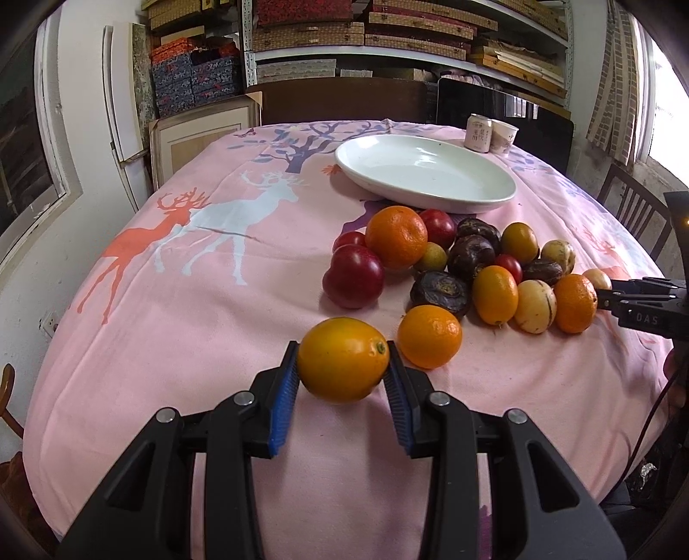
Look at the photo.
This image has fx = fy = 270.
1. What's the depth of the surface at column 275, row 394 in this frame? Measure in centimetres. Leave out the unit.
7.9
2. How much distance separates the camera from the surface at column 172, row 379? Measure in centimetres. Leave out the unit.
13.0
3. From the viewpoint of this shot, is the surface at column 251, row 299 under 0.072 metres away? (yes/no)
no
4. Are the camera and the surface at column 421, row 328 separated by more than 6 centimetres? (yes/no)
yes
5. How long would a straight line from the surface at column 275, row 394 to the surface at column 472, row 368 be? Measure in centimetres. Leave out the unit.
12.0
